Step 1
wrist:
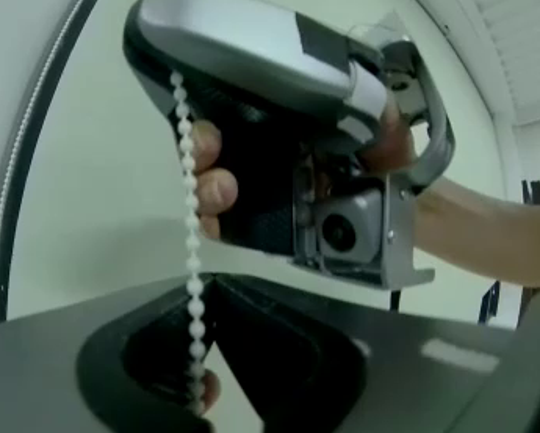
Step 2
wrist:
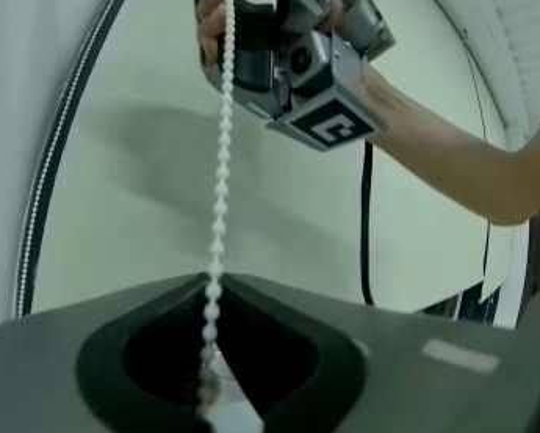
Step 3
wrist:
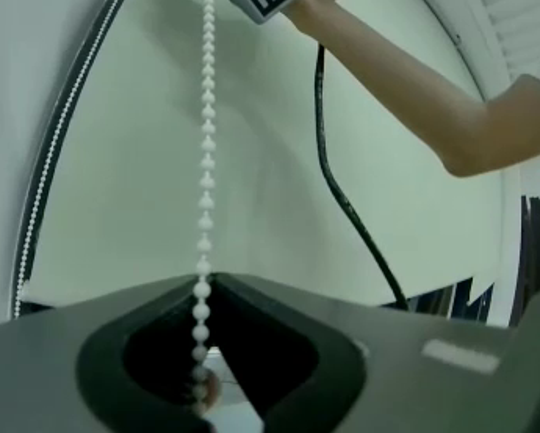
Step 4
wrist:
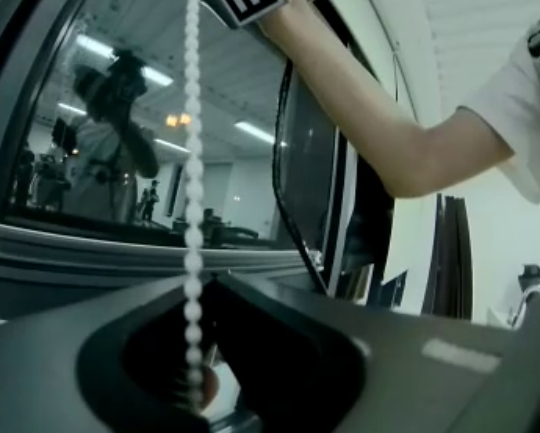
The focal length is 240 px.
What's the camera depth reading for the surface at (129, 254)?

Looks like 11.2 in.

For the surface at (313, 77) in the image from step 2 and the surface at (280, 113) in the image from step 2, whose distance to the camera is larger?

The surface at (280, 113) in the image from step 2 is further.

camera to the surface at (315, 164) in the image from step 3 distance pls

It's 12.4 in away.

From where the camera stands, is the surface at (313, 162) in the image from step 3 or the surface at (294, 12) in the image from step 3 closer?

The nearer one is the surface at (294, 12) in the image from step 3.

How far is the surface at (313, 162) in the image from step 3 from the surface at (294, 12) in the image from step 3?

Somewhere around 7.3 in.

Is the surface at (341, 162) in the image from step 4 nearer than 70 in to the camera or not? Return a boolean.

true

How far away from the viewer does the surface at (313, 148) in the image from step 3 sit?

Looks like 12.3 in.

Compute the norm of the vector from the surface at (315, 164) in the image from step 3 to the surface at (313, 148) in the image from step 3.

Best guess: 0.8 in.

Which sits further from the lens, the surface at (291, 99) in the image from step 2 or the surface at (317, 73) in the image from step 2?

I'd go with the surface at (291, 99) in the image from step 2.

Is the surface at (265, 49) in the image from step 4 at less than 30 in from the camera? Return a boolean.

true

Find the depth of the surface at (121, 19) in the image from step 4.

That's 8.5 in.

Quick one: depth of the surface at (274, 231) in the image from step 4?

It's about 21.7 in away.

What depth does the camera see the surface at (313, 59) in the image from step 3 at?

Roughly 12.4 in from the viewpoint.

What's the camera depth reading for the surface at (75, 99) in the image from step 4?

Its depth is about 7.9 in.

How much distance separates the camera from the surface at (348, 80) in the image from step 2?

Approximately 5.2 in.

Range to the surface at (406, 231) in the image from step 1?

About 5.0 in from the camera.

